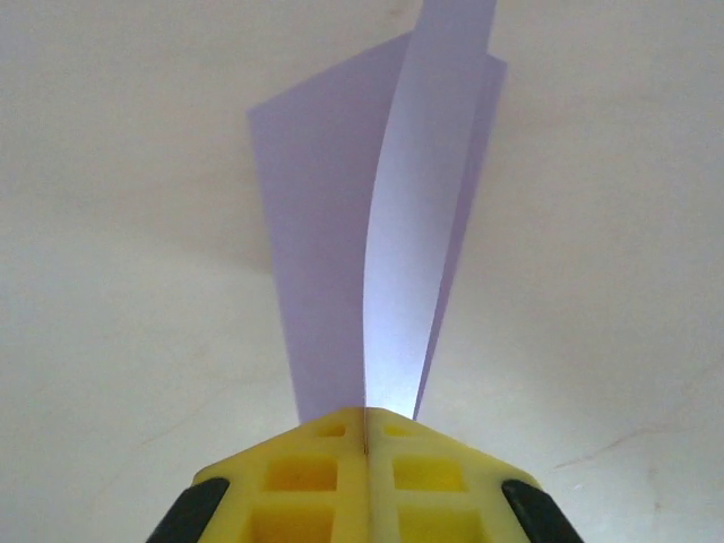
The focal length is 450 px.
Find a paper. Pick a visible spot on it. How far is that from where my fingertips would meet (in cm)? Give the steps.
Where the fingertips would meet: pixel (366, 430), depth ≈ 9.4 cm
Paper: pixel (370, 152), depth ≈ 14.9 cm
Ahead = object depth - fingertip depth = 14.9 - 9.4 = 5.5 cm
Right of the fingertips ≈ 0.2 cm
Down from the fingertips ≈ -7.4 cm
Distance = √(ahead² + right² + down²) = √(5.5² + 0.2² + (-7.4)²) = 9.2 cm
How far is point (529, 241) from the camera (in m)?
0.154
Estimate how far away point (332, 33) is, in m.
0.141
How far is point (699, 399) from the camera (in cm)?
16.5
